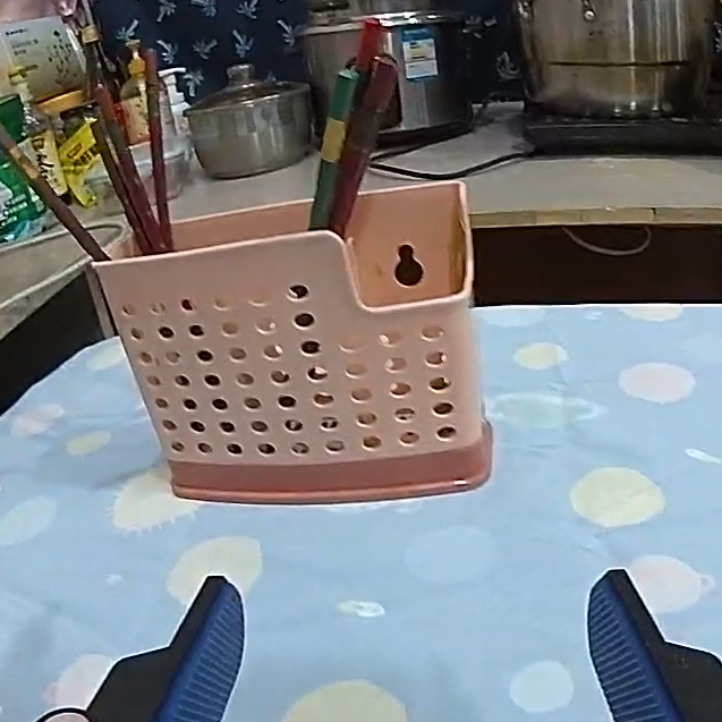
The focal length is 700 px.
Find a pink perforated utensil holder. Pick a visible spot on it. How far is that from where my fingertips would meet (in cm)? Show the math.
Where the fingertips would meet: pixel (421, 609), depth ≈ 12.9 cm
Pink perforated utensil holder: pixel (300, 367), depth ≈ 33.4 cm
Ahead = object depth - fingertip depth = 33.4 - 12.9 = 20.5 cm
Right of the fingertips ≈ -5.6 cm
Down from the fingertips ≈ -5.9 cm
Total distance = √(ahead² + right² + down²) = √(20.5² + (-5.6)² + (-5.9)²) = 22.1 cm
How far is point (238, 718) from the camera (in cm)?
26.1
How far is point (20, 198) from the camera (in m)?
0.836
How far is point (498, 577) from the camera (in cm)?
30.8
